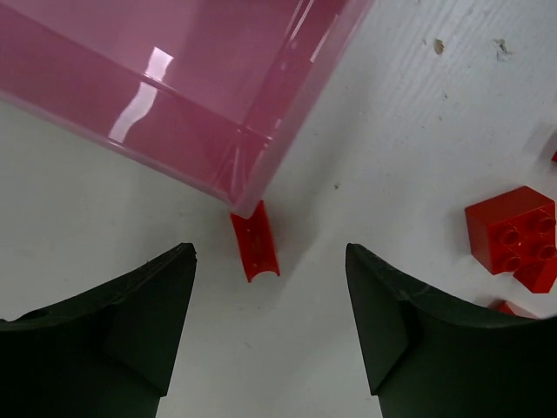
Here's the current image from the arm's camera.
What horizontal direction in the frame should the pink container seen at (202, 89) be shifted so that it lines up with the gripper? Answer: right
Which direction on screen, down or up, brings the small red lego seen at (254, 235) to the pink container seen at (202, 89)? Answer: up
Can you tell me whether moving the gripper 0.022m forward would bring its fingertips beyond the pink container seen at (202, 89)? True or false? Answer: false
